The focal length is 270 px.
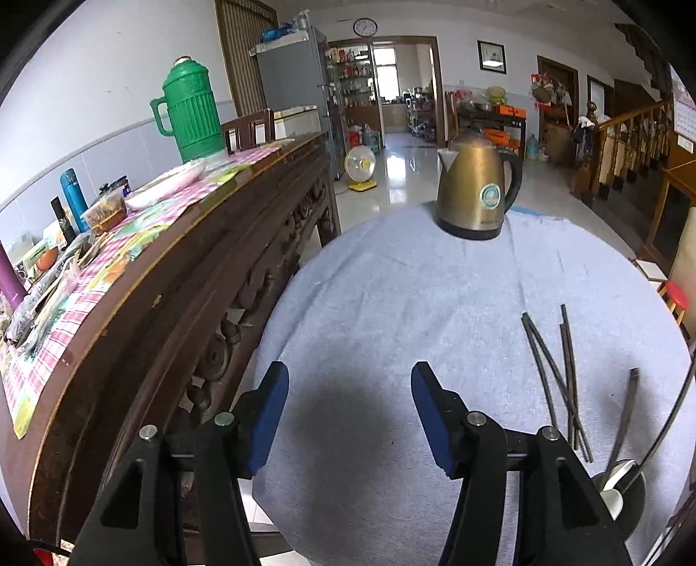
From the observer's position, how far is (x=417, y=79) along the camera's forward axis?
3195 millimetres

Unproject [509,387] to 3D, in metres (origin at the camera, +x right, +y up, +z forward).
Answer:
(0.189, -0.103, 0.259)

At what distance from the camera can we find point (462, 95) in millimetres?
2822

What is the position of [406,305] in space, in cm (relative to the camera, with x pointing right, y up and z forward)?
(8.5, -1.0, 38.0)

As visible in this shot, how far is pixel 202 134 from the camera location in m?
0.48

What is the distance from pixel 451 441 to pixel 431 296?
0.34 m

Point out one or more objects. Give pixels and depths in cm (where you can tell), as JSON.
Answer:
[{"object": "green thermos", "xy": [192, 113], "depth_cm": 43.1}, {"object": "carved dark wooden sideboard", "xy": [196, 270], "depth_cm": 24.4}, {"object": "brass electric kettle", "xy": [474, 192], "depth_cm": 43.1}, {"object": "chopsticks", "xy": [571, 374]}, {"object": "cup", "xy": [622, 490]}]

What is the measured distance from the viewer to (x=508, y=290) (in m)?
0.37

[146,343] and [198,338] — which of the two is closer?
[146,343]

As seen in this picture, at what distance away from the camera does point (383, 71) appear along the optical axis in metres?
3.21

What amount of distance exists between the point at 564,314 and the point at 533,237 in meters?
0.24

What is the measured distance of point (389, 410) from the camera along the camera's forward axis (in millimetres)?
268

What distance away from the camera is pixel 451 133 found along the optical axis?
3292 mm

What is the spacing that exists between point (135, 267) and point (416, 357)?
0.32 meters

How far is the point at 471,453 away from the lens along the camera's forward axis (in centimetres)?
6.3

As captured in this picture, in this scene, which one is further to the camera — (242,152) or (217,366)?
(242,152)

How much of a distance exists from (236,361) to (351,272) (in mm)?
239

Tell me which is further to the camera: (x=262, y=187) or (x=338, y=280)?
(x=338, y=280)
